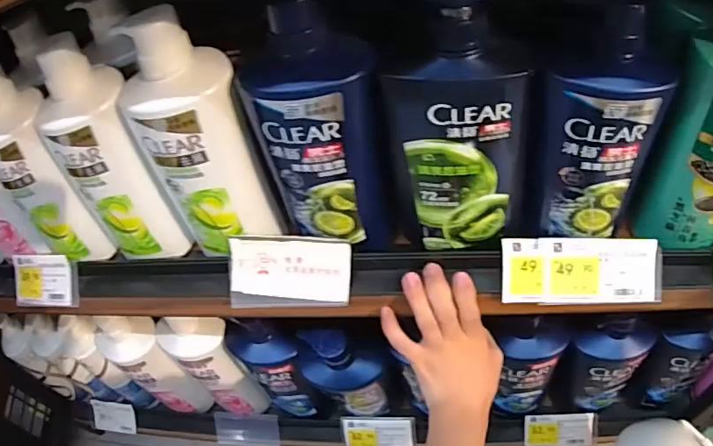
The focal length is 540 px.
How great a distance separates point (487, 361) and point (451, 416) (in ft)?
0.187

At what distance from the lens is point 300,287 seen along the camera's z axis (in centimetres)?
42.3

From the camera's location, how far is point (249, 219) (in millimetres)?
422

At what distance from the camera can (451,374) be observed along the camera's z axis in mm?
416

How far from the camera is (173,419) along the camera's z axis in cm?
75.6

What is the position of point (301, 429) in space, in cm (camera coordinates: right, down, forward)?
(-8.8, 28.0, 71.1)

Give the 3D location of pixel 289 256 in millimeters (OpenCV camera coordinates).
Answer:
(-54, 25, 426)

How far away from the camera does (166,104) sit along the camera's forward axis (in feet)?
1.057

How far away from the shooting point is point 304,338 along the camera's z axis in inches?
20.50

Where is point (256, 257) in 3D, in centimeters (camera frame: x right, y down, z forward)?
(-8.2, 2.6, 43.1)

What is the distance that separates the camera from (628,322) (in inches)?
18.93

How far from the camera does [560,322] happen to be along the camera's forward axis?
0.503 m

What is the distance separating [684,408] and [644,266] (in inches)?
15.99

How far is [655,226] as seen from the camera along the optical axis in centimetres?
37.5
